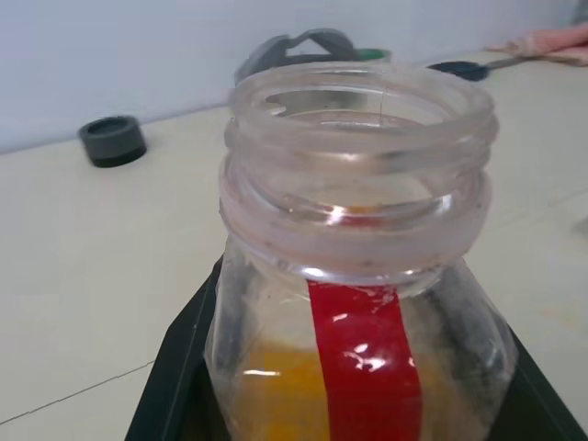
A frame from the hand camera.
Compared with the spot at (194,365), is the spot at (92,378) closer to the camera? Nope.
What's the depth of the spot at (163,365) in this frame? I need it in centimeters. About 6.3 centimeters.
Could you work out the distance between the spot at (194,365) and the spot at (501,58)? I need it in centimeters. About 85.0 centimeters.
What's the camera's distance to the spot at (528,53)? I need it in centimeters. About 68.9 centimeters.
For this image, determine the depth of the spot at (209,323). I need it in centimeters. About 7.4 centimeters.
Out of the spot at (536,228) and the spot at (501,58), which is closer in? The spot at (536,228).
